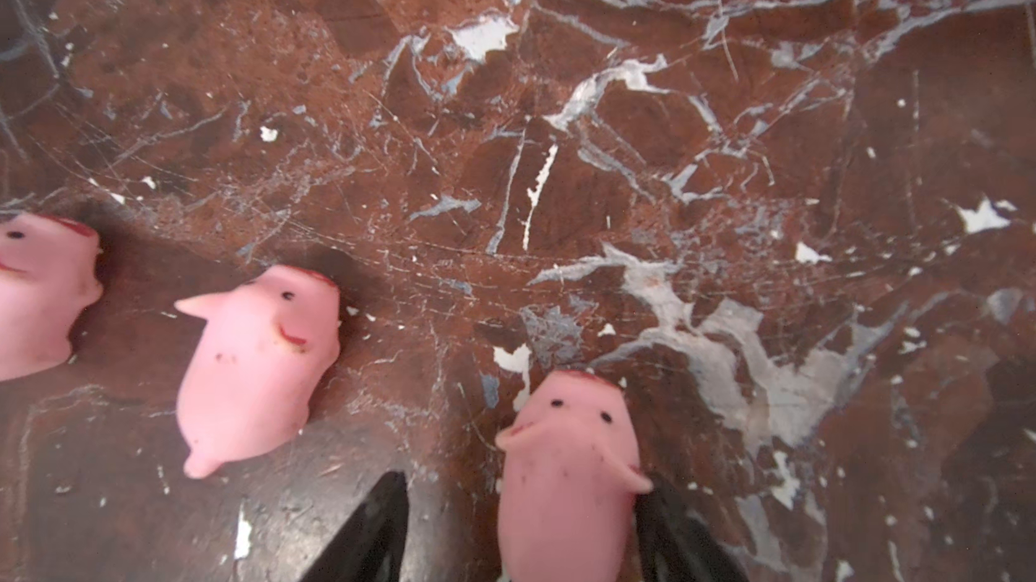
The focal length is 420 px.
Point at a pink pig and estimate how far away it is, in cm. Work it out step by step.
Location: (575, 478)
Edge pixels: (500, 497), (635, 494)
Apparent size = √((635 − 500)² + (497 − 494)²) = 135 px
Real size ≈ 3.0 cm
Depth = focal length × real size ÷ apparent size = 420 × 3.0 ÷ 135 = 9.3 cm
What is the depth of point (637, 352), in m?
0.118
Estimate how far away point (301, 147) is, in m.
0.138
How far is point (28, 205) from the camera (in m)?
0.141
